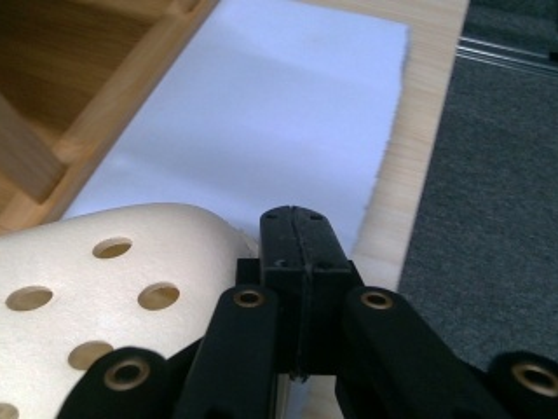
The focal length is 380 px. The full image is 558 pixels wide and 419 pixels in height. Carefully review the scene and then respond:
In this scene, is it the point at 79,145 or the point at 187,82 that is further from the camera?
the point at 187,82

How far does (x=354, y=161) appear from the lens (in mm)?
183

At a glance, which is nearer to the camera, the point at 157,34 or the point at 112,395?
the point at 112,395

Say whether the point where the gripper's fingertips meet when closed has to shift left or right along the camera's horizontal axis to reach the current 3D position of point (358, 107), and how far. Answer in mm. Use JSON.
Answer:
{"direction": "right", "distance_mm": 40}

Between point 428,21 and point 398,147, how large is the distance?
101mm

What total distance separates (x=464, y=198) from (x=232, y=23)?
0.863 meters

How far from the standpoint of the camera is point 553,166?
0.981m

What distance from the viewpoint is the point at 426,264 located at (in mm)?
871

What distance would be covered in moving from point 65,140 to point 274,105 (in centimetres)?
10.6

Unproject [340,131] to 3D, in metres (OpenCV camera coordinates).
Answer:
(0.030, -0.039, 0.191)

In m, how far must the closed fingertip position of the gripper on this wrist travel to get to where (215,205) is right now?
0.067

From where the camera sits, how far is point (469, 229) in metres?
0.907

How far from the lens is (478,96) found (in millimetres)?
1080

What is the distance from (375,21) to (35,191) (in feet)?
0.669

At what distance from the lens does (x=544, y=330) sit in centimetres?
81.1

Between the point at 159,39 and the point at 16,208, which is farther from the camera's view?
the point at 159,39

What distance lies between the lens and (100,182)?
6.97 inches

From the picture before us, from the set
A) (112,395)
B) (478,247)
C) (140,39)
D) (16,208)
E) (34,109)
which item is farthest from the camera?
(478,247)

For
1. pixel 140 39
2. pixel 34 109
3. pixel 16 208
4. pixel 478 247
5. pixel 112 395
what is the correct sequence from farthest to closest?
1. pixel 478 247
2. pixel 140 39
3. pixel 34 109
4. pixel 16 208
5. pixel 112 395

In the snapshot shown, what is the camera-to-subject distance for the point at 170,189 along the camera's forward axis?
0.576 ft

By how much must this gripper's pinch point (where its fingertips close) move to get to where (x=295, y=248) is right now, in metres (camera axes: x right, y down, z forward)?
(0.003, 0.002, -0.027)

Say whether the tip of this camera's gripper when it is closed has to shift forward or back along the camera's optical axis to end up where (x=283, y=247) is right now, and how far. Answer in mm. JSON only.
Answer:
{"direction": "back", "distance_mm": 26}

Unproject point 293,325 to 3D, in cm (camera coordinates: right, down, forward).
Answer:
(0.3, 2.4, 7.8)

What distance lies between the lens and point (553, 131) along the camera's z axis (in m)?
1.026

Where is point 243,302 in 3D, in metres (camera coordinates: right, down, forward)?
(-0.007, 0.018, 0.073)

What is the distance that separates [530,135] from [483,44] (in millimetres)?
338

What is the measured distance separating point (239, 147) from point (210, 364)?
0.466ft
